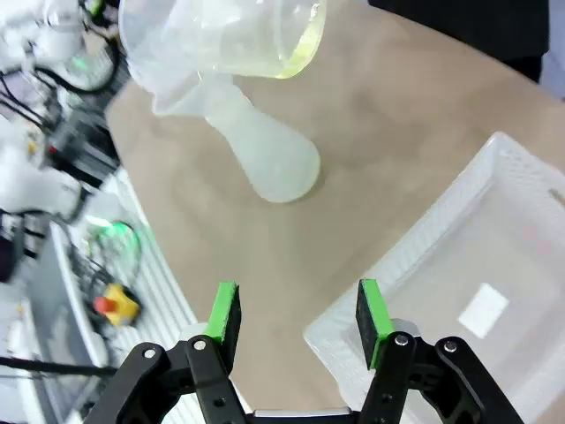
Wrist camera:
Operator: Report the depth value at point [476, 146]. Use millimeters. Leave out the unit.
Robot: 355
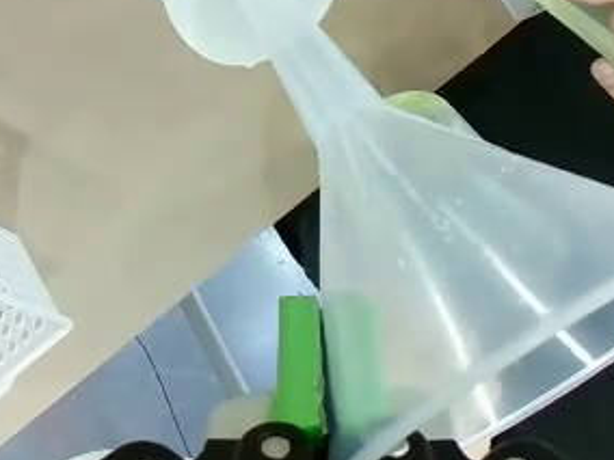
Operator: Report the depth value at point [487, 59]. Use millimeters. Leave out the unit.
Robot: 581
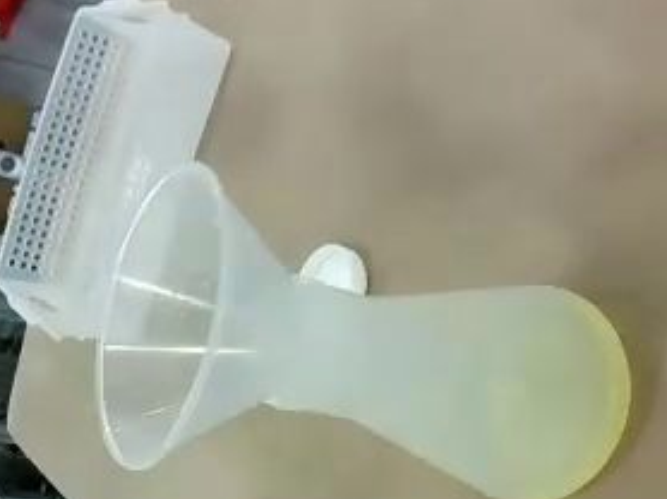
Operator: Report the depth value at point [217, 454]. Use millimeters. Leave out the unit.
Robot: 604
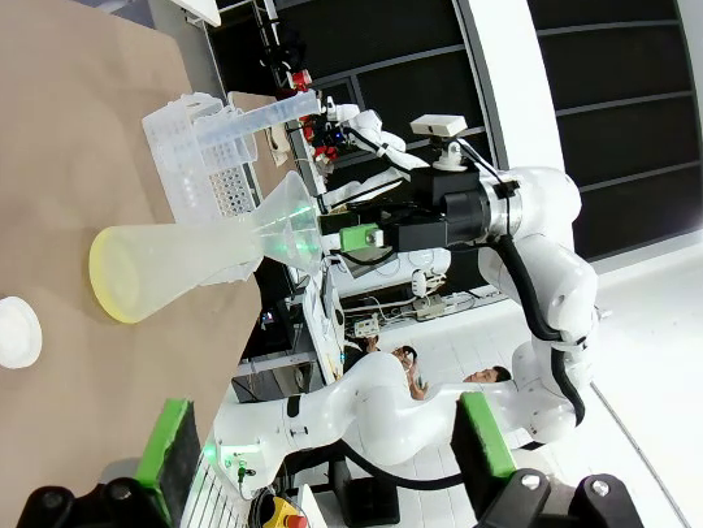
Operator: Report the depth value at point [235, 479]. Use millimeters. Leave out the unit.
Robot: 844
